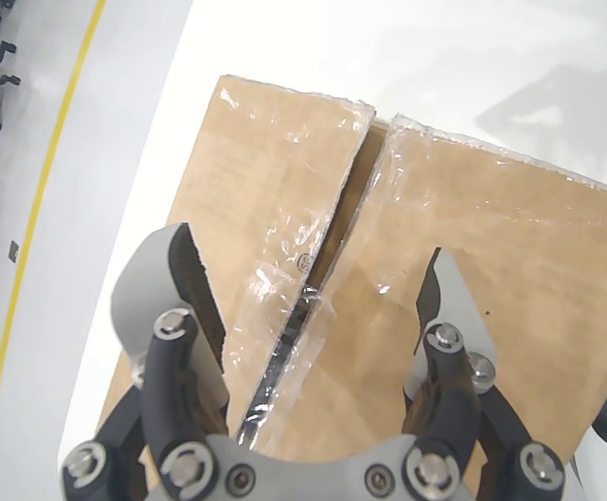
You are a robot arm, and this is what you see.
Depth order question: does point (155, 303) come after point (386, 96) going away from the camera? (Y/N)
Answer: N
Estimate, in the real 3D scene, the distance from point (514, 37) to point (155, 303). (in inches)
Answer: roughly 13.9 in
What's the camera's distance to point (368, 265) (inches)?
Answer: roughly 5.9 in
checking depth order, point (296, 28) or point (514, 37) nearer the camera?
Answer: point (514, 37)
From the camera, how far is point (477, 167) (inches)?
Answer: roughly 5.3 in
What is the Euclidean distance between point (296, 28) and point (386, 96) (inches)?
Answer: roughly 6.0 in
